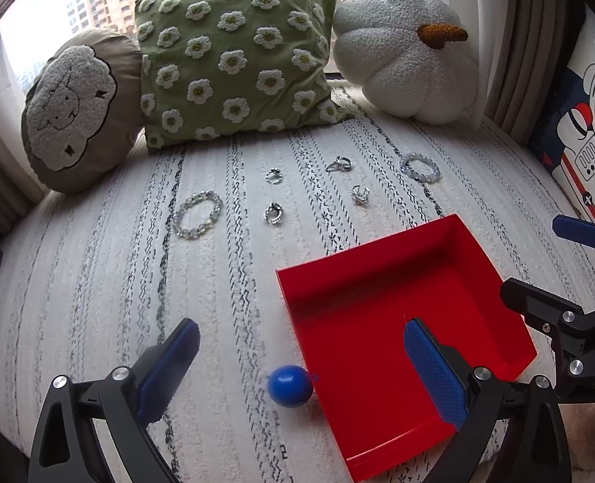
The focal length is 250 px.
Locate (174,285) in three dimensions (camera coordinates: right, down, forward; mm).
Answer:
(-140, 49, 258)

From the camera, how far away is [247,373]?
0.203 metres

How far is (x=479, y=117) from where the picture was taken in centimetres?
40.8

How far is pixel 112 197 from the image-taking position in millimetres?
358

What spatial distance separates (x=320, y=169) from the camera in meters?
0.356

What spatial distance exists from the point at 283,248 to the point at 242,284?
6.1 cm

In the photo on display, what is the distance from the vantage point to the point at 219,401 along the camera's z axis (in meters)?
0.188

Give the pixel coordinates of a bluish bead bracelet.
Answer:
(418, 168)

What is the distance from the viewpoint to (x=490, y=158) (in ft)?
1.261

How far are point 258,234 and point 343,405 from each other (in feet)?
0.673

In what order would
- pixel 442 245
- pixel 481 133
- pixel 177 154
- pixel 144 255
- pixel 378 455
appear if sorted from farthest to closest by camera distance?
pixel 481 133, pixel 177 154, pixel 144 255, pixel 442 245, pixel 378 455

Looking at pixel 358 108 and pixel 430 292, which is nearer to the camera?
pixel 430 292

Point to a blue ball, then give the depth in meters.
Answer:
(290, 390), 0.154 meters

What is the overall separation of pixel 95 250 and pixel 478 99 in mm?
780

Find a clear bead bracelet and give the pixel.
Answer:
(198, 215)

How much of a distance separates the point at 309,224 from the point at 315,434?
0.739ft

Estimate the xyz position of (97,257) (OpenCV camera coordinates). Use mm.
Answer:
(-297, 22, 285)

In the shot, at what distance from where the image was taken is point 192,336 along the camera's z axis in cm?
10.3

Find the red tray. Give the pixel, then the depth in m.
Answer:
[380,264], 0.242 m

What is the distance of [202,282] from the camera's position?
25.9cm

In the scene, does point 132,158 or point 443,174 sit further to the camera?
point 132,158
